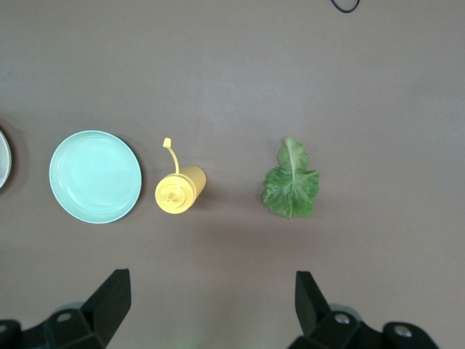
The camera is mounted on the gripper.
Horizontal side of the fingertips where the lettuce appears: right
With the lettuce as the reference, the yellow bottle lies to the left in the picture.
